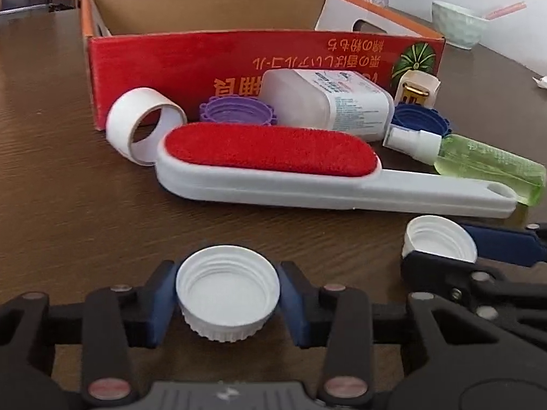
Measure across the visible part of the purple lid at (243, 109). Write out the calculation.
True size ≈ 5.1 cm
Edge pixels: (199, 107), (273, 111)
Apparent size = √((273 − 199)² + (111 − 107)²) = 74 px
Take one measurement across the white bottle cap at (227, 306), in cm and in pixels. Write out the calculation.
True size ≈ 3.4 cm
Edge pixels: (227, 245), (227, 342)
Apparent size = 342 − 245 = 97 px
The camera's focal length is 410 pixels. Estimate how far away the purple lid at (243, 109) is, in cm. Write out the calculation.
Distance from the camera = focal length × true size ÷ apparent size = 410 × 5.1 ÷ 74 = 28.3 cm
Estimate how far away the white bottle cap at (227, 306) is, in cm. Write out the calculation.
Distance from the camera = focal length × true size ÷ apparent size = 410 × 3.4 ÷ 97 = 14.4 cm
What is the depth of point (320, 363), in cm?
14.6
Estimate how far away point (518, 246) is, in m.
0.16
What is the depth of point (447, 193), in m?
0.21
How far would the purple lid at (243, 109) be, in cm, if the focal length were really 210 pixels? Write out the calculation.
Distance from the camera = focal length × true size ÷ apparent size = 210 × 5.1 ÷ 74 = 14.5 cm
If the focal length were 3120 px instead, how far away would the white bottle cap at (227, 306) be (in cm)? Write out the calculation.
Distance from the camera = focal length × true size ÷ apparent size = 3120 × 3.4 ÷ 97 = 109.4 cm
